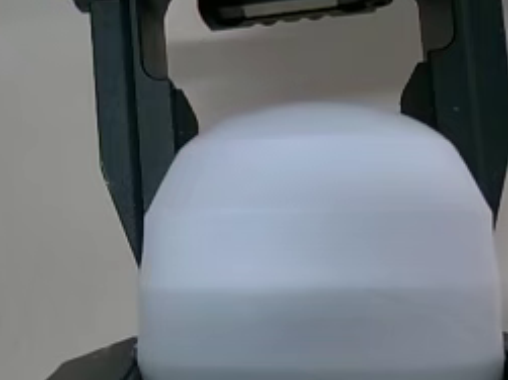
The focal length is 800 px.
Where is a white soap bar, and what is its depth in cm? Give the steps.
Location: (320, 332)
Edges: (144, 374), (500, 374)
Size in pixels = 500 - 144 = 356 px
Physical size ≈ 3.8 cm
Depth = focal length · physical size / size in pixels = 800 · 3.8 / 356 = 8.5 cm
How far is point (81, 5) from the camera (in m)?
0.139
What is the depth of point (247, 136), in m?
0.089
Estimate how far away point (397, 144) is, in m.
0.086
